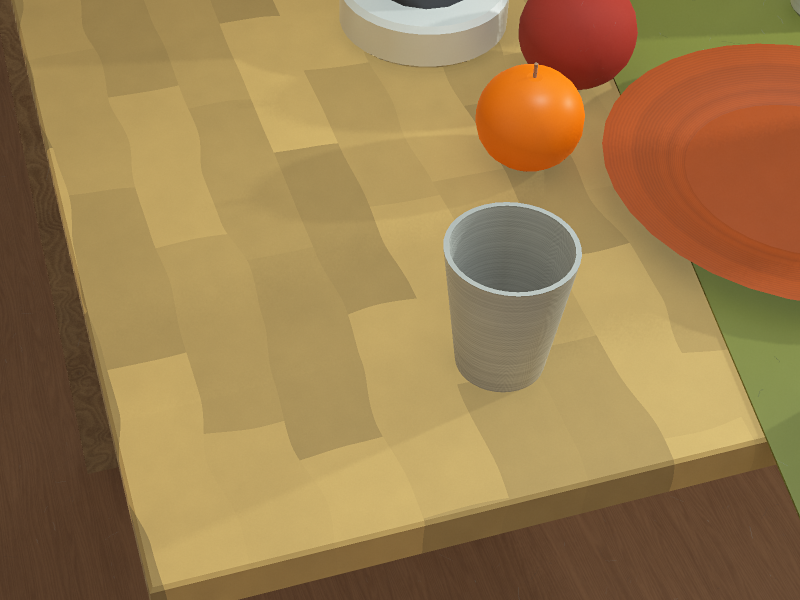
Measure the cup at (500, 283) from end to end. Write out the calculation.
Real size ≈ 10.5 cm
Edges: (468, 380), (527, 204)
Size in pixels = √((527 - 468)² + (380 - 204)²) = 186 px
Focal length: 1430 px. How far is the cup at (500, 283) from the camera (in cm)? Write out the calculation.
Depth = focal length · real size / size in pixels = 1430 · 10.5 / 186 = 80.7 cm
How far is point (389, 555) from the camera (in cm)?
75.2
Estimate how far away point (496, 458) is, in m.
0.774
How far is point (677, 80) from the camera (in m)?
0.999
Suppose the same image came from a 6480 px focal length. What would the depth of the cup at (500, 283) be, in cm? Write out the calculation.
Depth = focal length · real size / size in pixels = 6480 · 10.5 / 186 = 365.8 cm
